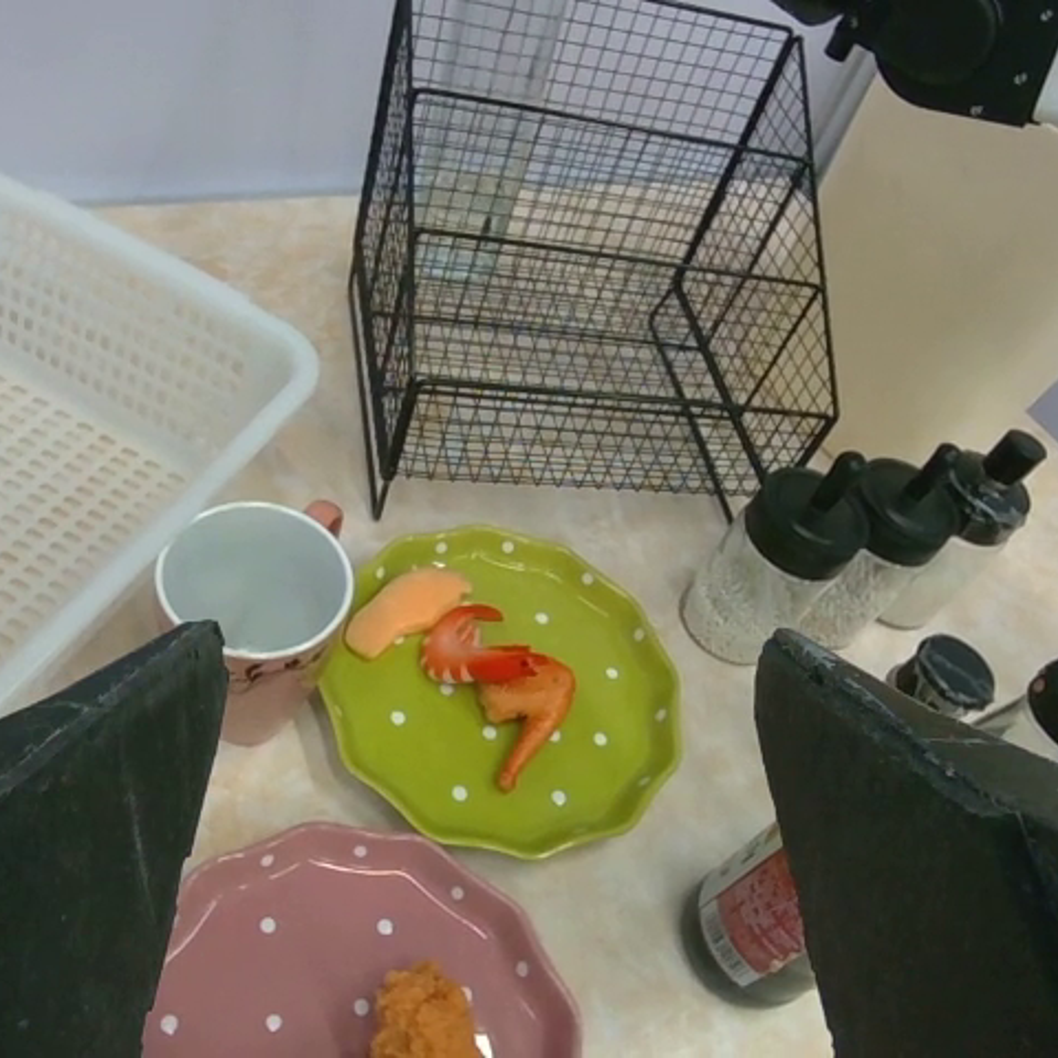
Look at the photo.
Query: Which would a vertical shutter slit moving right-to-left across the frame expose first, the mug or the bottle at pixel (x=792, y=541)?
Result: the bottle
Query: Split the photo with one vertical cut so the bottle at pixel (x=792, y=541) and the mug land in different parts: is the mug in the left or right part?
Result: left
